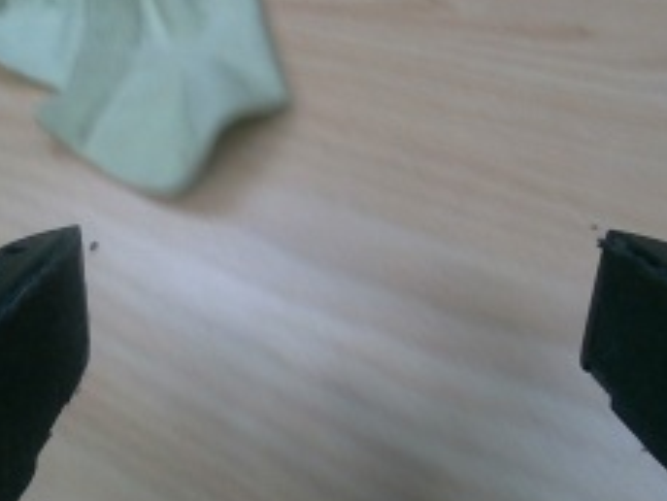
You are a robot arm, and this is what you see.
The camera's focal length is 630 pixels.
### Check which of pixel <627, 365> and pixel <514, 88> is farther from the camera.
A) pixel <627, 365> B) pixel <514, 88>
B

### Tell me the distance from the viewpoint to pixel <447, 345>.
A) 9.4 cm B) 15.5 cm
B

### How far is pixel <359, 385> from where the picture was taken?
A) 7.8 cm B) 15.0 cm
B

